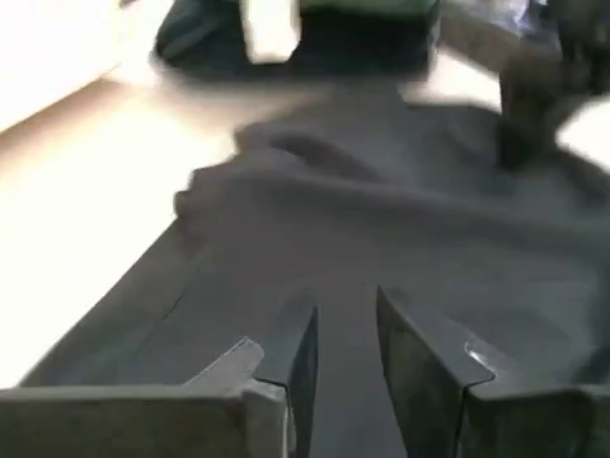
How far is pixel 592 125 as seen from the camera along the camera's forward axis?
34.8cm

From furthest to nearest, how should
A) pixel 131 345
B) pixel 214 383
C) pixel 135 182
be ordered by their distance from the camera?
pixel 135 182 > pixel 131 345 > pixel 214 383

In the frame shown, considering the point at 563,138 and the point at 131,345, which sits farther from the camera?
the point at 563,138

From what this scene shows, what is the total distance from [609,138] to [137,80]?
42.6 cm

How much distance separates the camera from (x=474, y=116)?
33.2 centimetres

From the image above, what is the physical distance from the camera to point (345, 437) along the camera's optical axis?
17.9cm

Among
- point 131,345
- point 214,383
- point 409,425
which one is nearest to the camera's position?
point 214,383

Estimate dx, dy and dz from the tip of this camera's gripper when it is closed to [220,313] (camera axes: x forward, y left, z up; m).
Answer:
(0.115, 0.057, -0.026)

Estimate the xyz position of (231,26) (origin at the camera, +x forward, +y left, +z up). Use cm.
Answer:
(41.3, 7.3, 20.3)

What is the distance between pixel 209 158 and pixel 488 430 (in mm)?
296

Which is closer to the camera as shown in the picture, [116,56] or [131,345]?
[131,345]

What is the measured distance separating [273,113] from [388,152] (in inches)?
4.35

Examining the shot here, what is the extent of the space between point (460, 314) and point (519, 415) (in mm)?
190

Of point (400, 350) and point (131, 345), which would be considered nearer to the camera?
point (400, 350)

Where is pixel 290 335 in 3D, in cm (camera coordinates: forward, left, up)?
(7.5, 0.3, -1.9)

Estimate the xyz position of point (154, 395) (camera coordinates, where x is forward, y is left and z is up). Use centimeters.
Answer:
(3.6, 1.3, -1.4)

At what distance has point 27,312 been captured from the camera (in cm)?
22.9

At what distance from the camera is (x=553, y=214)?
0.876 ft

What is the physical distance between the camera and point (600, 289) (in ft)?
0.770

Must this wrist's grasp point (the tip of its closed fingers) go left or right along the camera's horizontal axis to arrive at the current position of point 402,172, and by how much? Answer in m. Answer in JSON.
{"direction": "right", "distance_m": 0.058}

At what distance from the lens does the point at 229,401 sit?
0.035 m

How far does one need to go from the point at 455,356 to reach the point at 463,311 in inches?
6.80

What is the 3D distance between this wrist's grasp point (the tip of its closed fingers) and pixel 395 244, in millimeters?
154

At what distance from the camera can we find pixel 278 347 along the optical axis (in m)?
0.070

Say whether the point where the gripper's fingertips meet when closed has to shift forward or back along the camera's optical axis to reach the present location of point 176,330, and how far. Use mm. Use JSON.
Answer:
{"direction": "forward", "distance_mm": 108}

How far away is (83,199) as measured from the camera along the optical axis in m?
0.290

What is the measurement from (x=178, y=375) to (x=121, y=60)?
0.332 metres
